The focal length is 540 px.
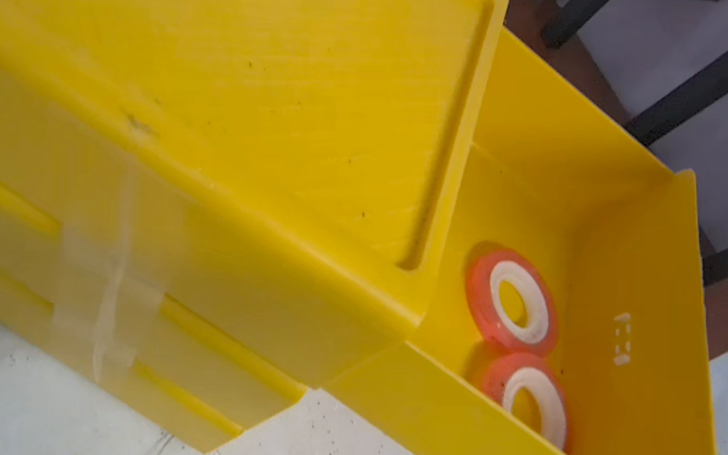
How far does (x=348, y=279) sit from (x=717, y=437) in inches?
22.35

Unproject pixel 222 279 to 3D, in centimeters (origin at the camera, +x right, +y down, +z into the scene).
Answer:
(-4.6, 1.5, 16.7)

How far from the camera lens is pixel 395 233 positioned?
173 millimetres

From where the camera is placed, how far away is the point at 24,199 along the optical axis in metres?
0.17

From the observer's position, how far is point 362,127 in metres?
0.19

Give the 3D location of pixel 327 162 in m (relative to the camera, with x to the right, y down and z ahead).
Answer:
(-0.013, -0.019, 0.172)

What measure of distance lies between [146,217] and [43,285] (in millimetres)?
101

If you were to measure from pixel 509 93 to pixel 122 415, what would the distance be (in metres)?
0.28

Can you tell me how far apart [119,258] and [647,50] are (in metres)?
0.75

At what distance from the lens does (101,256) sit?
7.18 inches

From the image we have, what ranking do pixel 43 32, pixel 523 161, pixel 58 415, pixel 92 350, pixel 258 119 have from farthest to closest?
pixel 523 161 > pixel 58 415 > pixel 92 350 > pixel 258 119 > pixel 43 32

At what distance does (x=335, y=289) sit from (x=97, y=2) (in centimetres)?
10.7

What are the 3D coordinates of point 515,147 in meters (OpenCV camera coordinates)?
(0.083, -0.043, 0.333)

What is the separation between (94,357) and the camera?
0.857 ft

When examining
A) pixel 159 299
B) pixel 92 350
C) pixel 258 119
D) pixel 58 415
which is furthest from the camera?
pixel 58 415

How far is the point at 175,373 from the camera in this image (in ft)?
0.78

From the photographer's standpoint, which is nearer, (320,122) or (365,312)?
(365,312)

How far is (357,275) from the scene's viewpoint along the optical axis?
6.05 inches

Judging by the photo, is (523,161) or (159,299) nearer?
(159,299)

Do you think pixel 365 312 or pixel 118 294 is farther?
pixel 118 294

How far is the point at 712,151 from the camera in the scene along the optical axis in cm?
70.1

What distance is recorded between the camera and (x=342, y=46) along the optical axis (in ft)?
0.66
